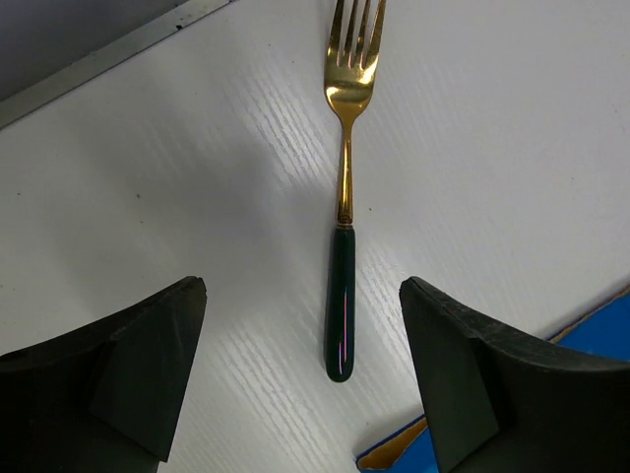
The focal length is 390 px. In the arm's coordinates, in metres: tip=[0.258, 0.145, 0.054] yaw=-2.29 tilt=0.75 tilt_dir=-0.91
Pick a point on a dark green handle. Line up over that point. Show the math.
Dark green handle: pixel (341, 246)
Spot straight below the gripper: (291, 262)
Error right in the picture ≈ 0.025 m
Error up in the picture ≈ 0.007 m
Picture right, in the arm's axes = (cos(yaw), sin(yaw)) = (cos(-2.29), sin(-2.29)) = (-0.659, -0.752)
Picture up, in the arm's axes = (-sin(yaw), cos(yaw)) = (0.752, -0.659)
Move = error right × picture right + error up × picture up = 0.025 × (-0.659, -0.752) + 0.007 × (0.752, -0.659) = (-0.011, -0.023) m
New position = tip + move = (0.258, 0.145) + (-0.011, -0.023) = (0.247, 0.122) m
Distance to move = √((-0.011)² + (-0.023)²) = 0.025 m
Lined up before the move (within 0.02 m)? 0.025 ≥ 0.02, so no
